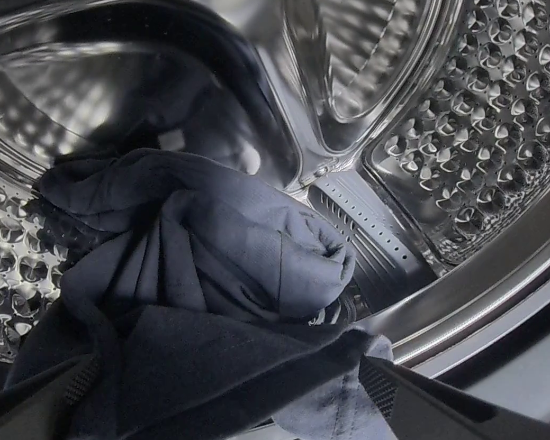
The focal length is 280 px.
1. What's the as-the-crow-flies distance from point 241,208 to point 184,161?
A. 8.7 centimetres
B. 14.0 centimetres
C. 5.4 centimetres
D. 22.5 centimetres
C
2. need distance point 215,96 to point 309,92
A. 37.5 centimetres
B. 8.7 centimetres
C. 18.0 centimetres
B
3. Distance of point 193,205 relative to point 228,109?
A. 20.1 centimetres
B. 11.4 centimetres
B
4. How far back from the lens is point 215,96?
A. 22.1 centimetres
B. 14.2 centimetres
A
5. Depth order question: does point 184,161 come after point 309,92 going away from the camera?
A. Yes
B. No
B
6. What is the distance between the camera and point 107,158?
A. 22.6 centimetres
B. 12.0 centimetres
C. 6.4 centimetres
A
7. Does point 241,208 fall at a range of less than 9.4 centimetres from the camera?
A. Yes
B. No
B
